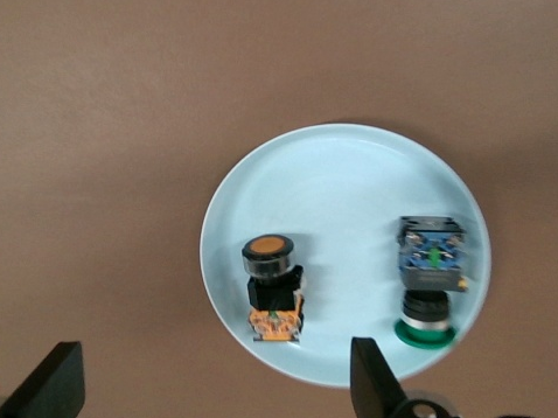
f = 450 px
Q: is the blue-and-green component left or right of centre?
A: Right.
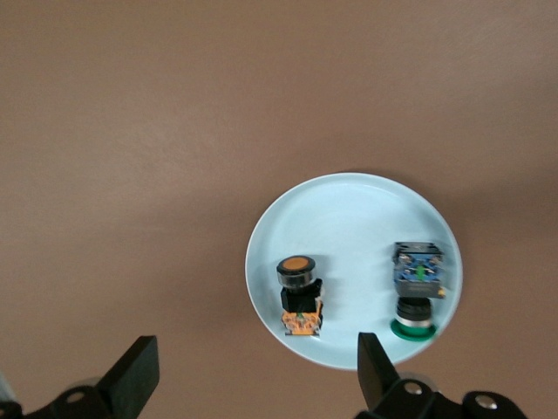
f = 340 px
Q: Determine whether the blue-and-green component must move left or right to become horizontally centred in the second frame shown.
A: Left.
